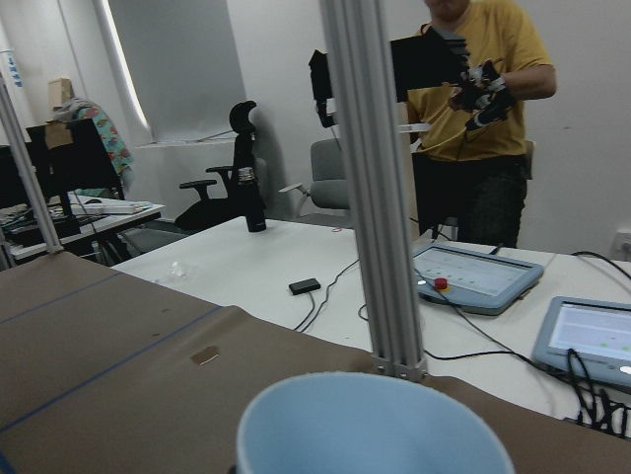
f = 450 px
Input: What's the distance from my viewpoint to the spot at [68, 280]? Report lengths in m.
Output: That's 1.111 m.
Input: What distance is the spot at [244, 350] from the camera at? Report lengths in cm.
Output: I'd estimate 70.9 cm.
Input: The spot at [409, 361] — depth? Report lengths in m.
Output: Maybe 0.590 m.
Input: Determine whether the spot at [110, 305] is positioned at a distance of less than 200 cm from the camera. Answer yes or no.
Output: Yes
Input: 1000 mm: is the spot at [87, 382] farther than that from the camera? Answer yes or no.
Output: No
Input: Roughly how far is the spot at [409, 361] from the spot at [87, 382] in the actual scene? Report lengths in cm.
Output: My estimate is 47.6 cm.
